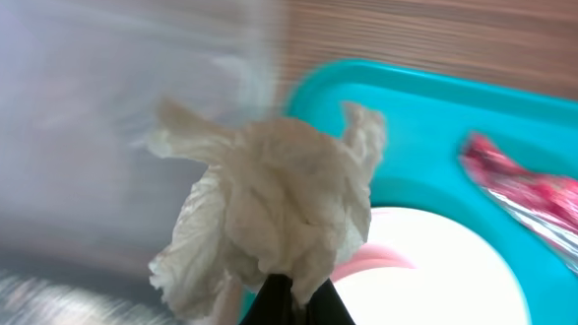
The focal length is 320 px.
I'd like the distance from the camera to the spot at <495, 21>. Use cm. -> The spot at <495, 21> is at a depth of 22.5 cm.
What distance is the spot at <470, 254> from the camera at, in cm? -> The spot at <470, 254> appears at a camera distance of 21.3 cm.
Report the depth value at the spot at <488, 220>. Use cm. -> By my estimate, the spot at <488, 220> is 23.0 cm from the camera.
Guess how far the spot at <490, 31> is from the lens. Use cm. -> Relative to the camera, the spot at <490, 31> sits at a depth of 22.6 cm.
